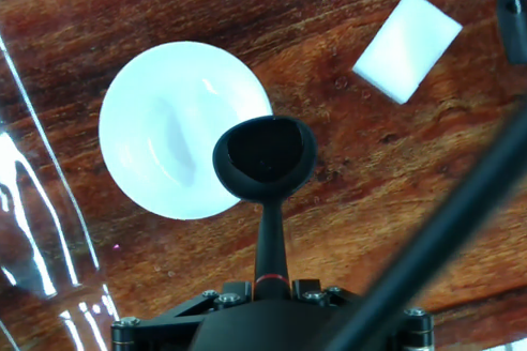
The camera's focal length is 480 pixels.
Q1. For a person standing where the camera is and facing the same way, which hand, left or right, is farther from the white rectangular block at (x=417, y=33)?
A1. left

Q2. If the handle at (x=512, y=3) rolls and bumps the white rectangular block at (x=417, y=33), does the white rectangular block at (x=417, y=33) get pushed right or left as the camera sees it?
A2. left

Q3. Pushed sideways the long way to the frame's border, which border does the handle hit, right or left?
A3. left

